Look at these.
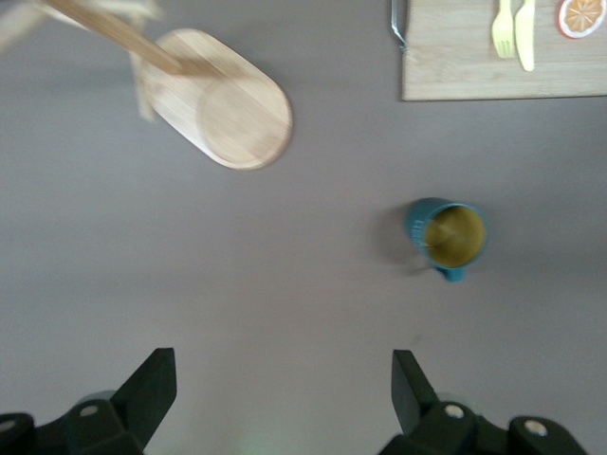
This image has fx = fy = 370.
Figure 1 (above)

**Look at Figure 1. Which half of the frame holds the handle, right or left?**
Left

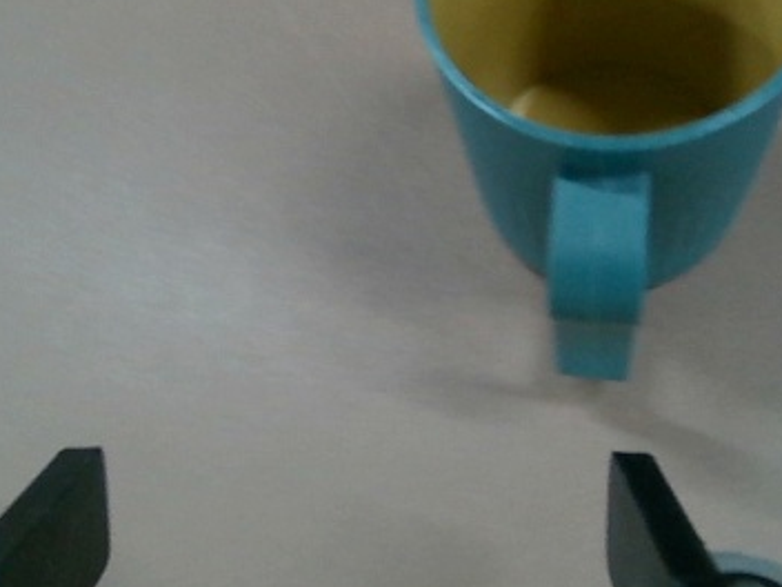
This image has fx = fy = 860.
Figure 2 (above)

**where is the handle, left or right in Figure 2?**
Right

